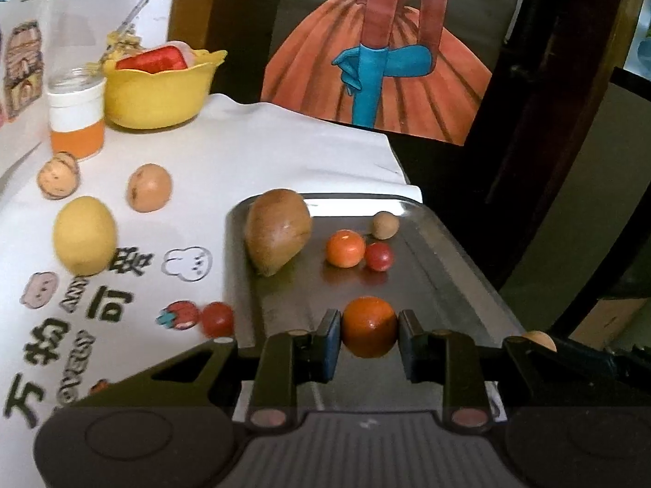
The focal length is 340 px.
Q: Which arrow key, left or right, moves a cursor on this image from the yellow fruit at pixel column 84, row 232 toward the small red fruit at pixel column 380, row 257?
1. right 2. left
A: 1. right
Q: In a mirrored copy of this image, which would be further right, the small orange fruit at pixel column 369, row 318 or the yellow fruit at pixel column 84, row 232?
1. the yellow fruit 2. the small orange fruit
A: 1. the yellow fruit
